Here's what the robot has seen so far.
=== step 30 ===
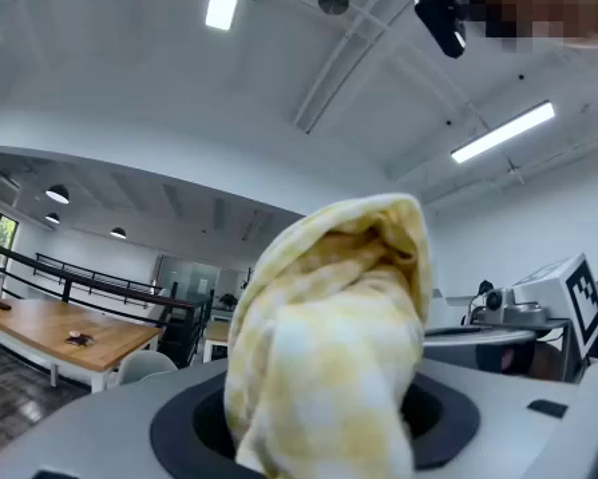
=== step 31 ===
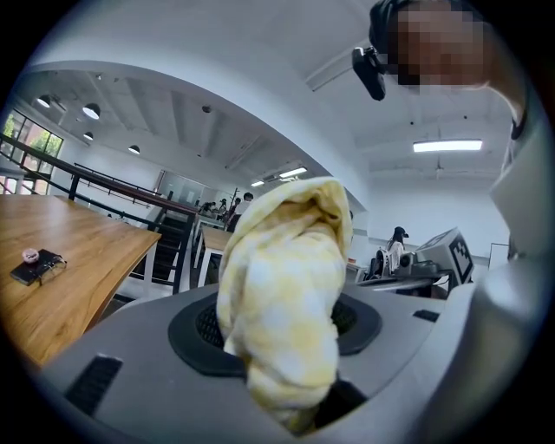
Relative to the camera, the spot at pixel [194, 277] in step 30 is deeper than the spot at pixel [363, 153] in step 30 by three hundred ninety-five centimetres.
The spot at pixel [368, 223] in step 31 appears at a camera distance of two hundred ninety-one centimetres.
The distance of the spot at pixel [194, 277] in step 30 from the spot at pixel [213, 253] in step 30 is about one hundred sixteen centimetres.
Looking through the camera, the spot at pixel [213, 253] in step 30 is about seven hundred centimetres away.
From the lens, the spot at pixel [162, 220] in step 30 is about six hundred forty-three centimetres away.
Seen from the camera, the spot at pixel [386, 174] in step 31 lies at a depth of two hundred seventy-five centimetres.
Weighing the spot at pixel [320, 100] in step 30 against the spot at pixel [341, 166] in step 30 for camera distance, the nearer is the spot at pixel [320, 100] in step 30.
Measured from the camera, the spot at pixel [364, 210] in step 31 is two hundred ninety-six centimetres away.
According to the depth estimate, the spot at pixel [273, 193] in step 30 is two hundred twenty-four centimetres from the camera.
